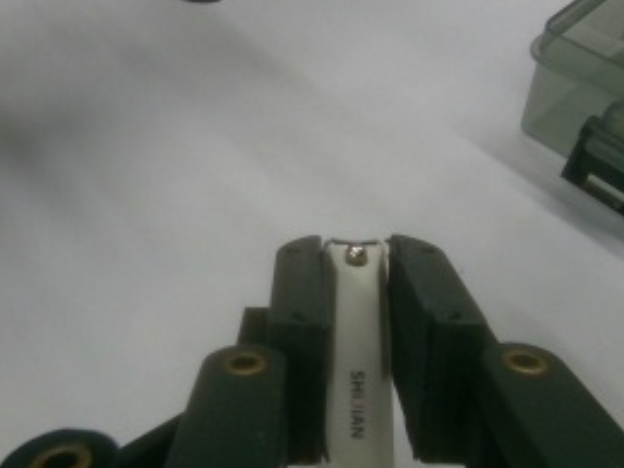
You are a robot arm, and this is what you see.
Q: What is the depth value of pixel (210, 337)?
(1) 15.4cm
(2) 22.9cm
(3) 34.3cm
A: (1)
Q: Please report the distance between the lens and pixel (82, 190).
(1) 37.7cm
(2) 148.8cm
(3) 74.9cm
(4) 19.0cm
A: (4)
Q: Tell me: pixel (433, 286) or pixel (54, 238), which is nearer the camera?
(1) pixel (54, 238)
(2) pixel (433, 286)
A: (2)
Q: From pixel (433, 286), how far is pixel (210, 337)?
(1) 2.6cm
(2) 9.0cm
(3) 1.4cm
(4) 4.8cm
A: (2)
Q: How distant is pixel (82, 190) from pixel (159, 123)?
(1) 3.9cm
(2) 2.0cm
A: (1)
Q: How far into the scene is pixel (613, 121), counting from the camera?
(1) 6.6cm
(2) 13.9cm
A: (2)
